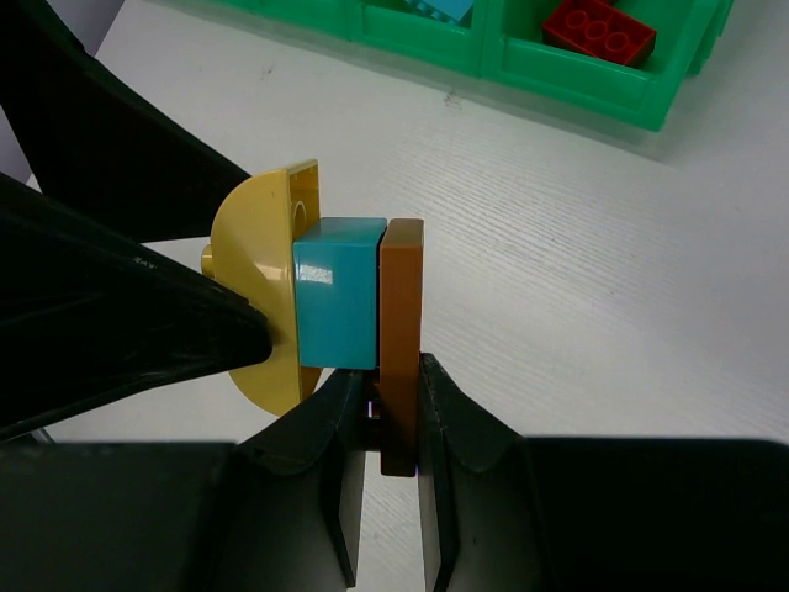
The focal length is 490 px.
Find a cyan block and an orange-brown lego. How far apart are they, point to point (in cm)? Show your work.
Cyan block: at (335, 255), depth ~ 10.8 cm
Orange-brown lego: at (401, 252), depth ~ 10.7 cm
Difference across the image ~ 1.5 cm
Depth difference = 10.8 - 10.7 = 0.1 cm
Straight-line distance = sqrt(difference across the image**2 + depth difference**2) = sqrt(1.5**2 + 0.1**2) = 1.5 cm
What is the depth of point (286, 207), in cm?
10.6
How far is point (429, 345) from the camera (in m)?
0.327
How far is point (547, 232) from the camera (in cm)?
31.1
